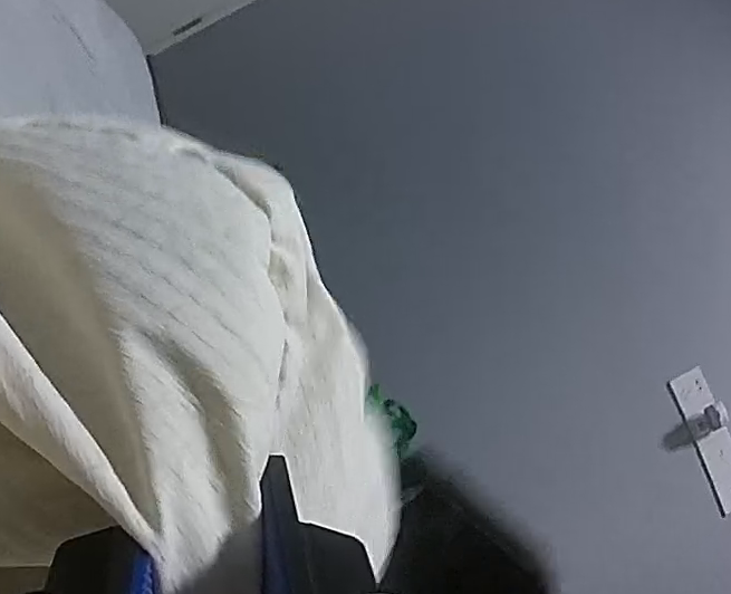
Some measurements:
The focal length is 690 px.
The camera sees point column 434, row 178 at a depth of 1.963m.
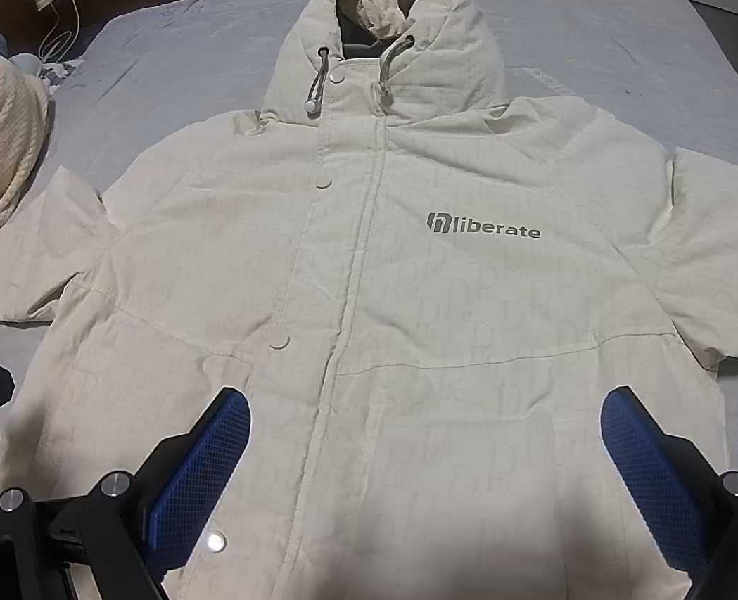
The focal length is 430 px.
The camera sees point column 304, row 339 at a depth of 0.300m.
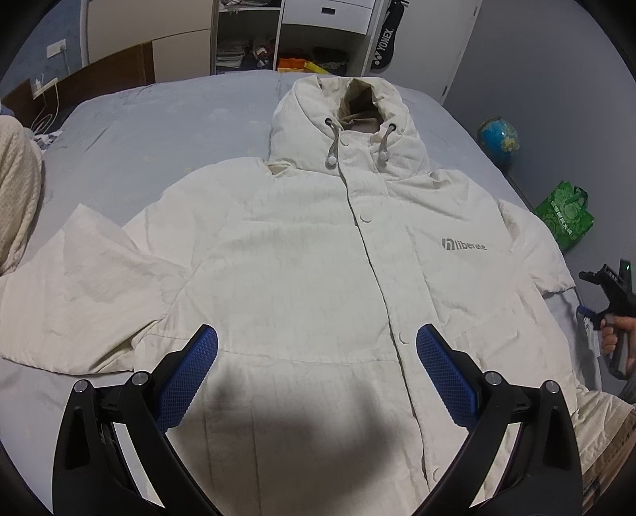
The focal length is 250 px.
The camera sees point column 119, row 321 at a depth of 0.162m.
